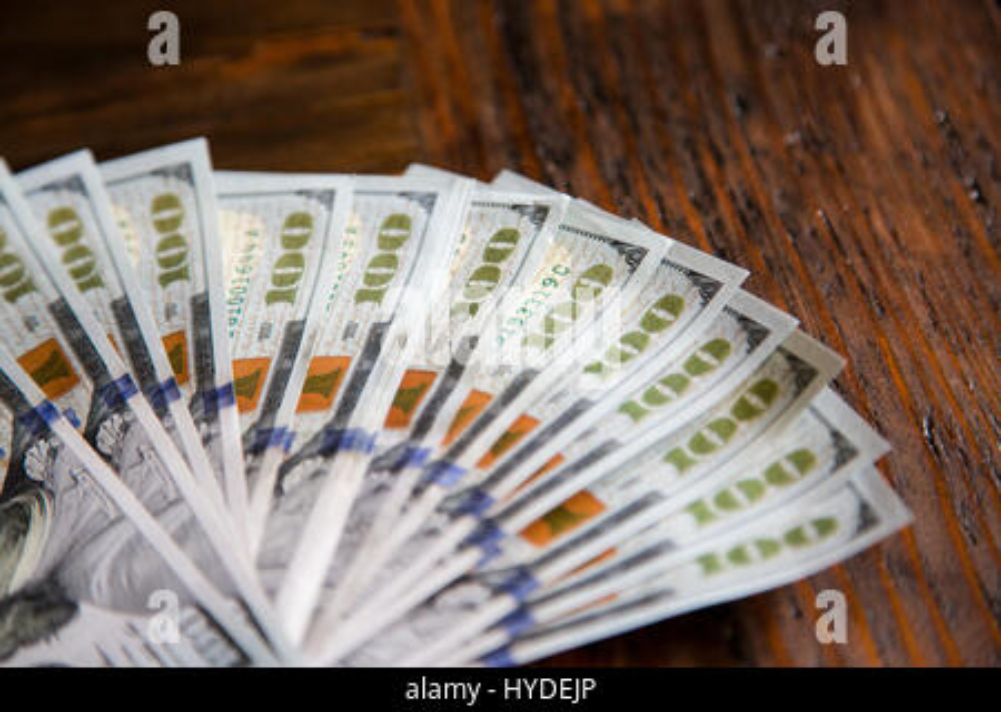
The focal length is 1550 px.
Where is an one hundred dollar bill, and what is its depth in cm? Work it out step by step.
Pixel: (632, 535)
Edge pixels: (352, 659), (868, 428)
Size in the image = √((868 − 352)² + (659 − 428)²) = 565 px
Actual size ≈ 9.3 cm
Distance = focal length × actual size ÷ size in the image = 1550 × 9.3 ÷ 565 = 25.5 cm
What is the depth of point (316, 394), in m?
0.277
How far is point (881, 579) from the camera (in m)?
0.254
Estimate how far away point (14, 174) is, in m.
0.320
